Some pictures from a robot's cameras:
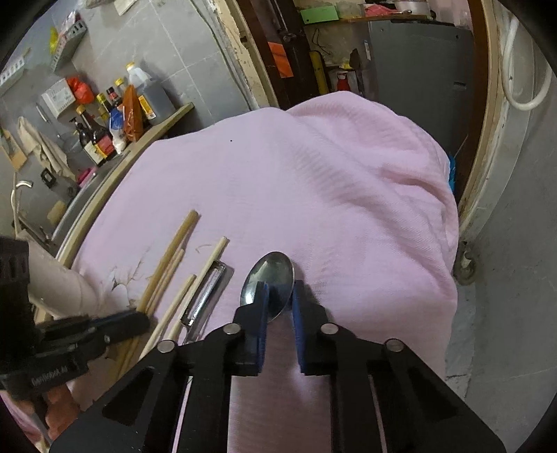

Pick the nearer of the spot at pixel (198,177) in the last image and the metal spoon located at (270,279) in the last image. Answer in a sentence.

It looks like the metal spoon located at (270,279) in the last image is nearer.

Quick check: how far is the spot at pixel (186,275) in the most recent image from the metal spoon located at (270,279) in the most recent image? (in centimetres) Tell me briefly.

About 7.5 cm, straight-line.

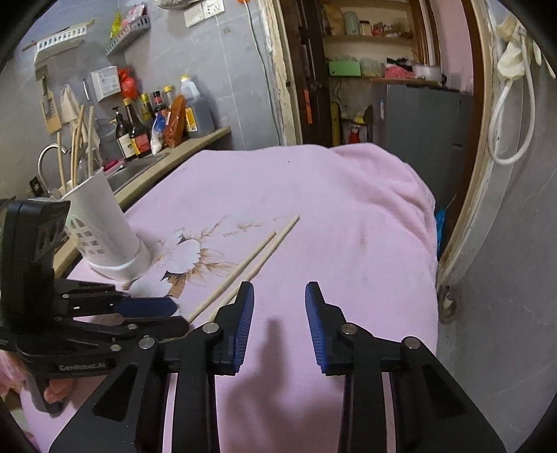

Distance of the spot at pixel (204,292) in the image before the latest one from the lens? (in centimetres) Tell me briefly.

Roughly 13.8 cm.

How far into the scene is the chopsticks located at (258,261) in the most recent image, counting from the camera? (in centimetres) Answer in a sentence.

Its depth is about 20.6 cm.

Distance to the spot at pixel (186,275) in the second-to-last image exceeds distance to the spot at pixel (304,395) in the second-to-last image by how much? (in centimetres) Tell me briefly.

by 7.2 cm

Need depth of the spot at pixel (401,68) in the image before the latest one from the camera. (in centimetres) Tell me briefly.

About 53.9 cm.

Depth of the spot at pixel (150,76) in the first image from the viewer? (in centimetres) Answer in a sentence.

That's 45.9 cm.

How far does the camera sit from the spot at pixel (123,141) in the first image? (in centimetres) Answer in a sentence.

The spot at pixel (123,141) in the first image sits about 54.7 cm away.

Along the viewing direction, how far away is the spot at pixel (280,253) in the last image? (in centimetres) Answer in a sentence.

I'd estimate 20.9 cm.

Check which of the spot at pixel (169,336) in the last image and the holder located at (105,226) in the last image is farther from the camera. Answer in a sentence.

The holder located at (105,226) in the last image lies farther out.

